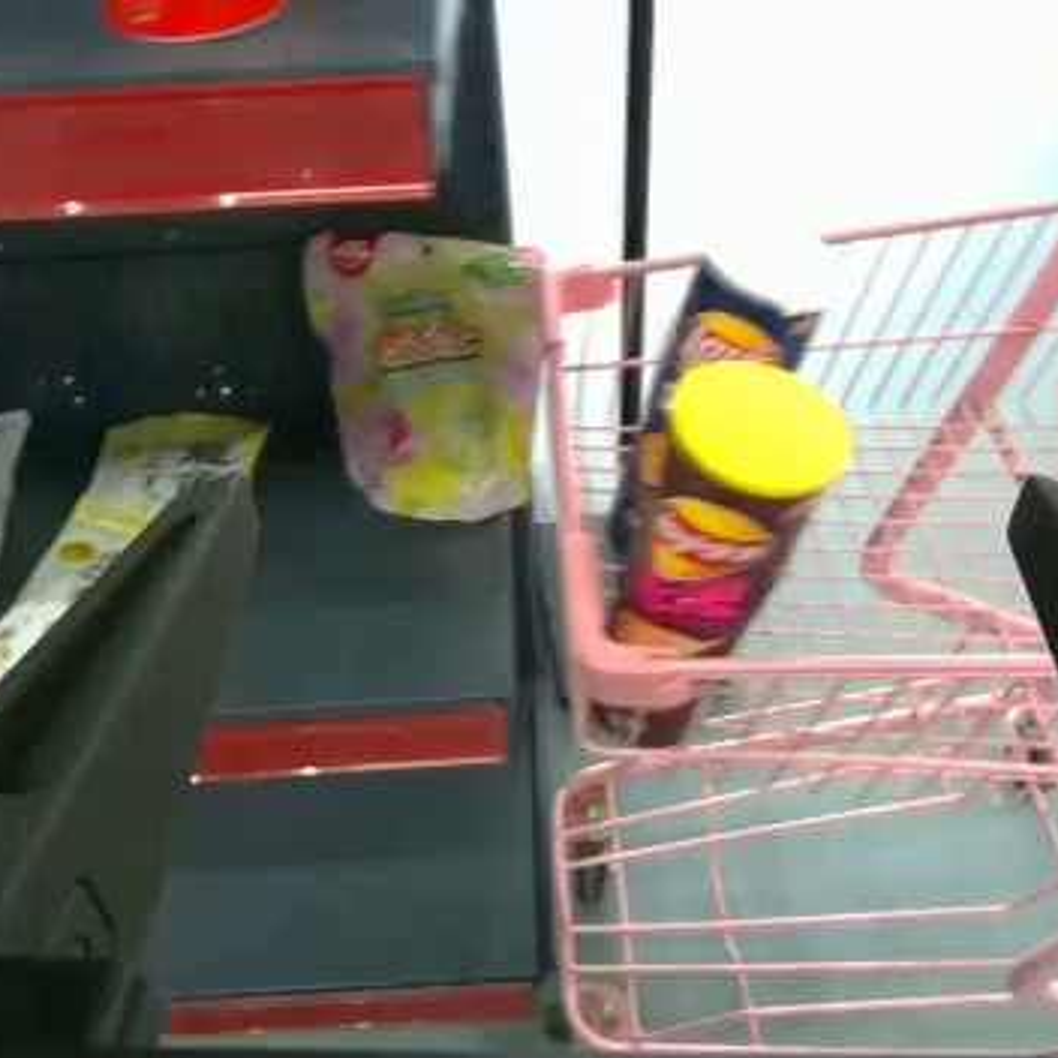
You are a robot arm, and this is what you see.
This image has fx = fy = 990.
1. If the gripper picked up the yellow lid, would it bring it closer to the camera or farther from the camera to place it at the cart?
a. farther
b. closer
a
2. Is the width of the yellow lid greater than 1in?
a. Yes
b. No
a
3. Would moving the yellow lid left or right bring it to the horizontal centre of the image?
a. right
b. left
b
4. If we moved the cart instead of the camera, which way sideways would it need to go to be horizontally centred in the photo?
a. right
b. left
b
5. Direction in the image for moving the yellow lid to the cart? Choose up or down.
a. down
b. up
a
